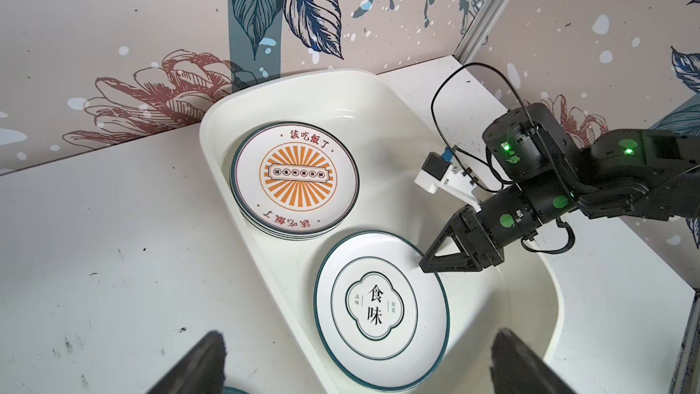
Could a parallel gripper set to 400 millimetres close around the plate near <379, 303>?
=> yes
